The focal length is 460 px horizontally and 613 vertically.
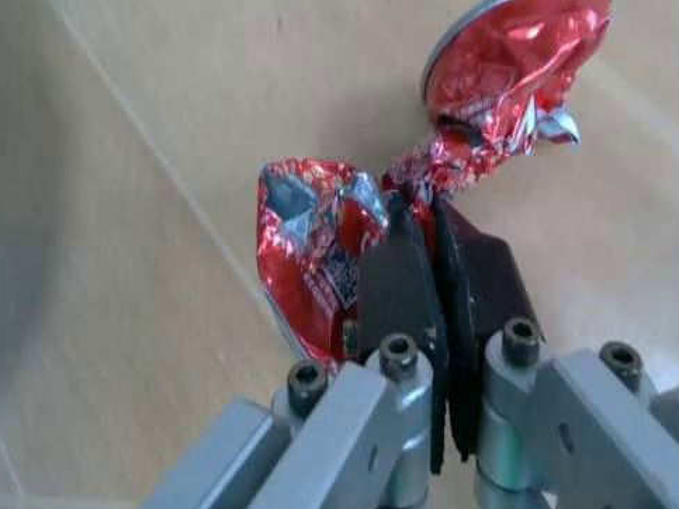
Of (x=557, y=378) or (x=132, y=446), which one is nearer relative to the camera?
(x=557, y=378)

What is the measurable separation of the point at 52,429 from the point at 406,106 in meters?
0.212

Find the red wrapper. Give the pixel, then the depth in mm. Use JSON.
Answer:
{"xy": [492, 68], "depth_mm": 124}

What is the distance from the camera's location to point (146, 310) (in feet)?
0.748

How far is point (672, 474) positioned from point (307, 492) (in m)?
0.049

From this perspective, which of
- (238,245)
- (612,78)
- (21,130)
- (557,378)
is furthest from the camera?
(21,130)

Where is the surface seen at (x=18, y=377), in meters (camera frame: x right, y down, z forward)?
(-0.169, 0.048, 0.255)

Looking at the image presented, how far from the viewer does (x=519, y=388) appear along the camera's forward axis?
0.087m

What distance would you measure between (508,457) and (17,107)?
31.2cm

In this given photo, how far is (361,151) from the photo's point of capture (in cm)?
19.4

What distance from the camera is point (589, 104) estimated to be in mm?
161

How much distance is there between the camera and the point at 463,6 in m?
0.183

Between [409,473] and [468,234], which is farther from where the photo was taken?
[468,234]

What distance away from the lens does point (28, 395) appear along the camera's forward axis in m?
0.250

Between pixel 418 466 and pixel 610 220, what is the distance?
11.0cm

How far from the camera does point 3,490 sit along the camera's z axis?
24.8cm

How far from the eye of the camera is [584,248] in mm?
158

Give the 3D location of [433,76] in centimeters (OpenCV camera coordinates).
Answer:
(2.8, -4.0, 13.4)
